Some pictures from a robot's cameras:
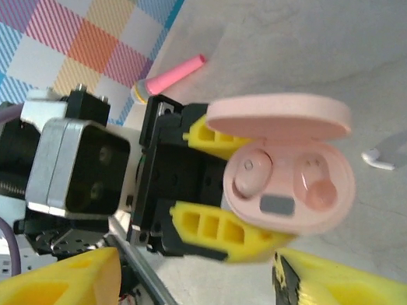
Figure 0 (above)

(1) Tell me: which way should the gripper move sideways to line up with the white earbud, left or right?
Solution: right
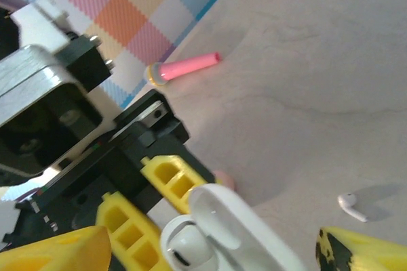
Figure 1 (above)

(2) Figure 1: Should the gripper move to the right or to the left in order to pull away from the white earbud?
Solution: left
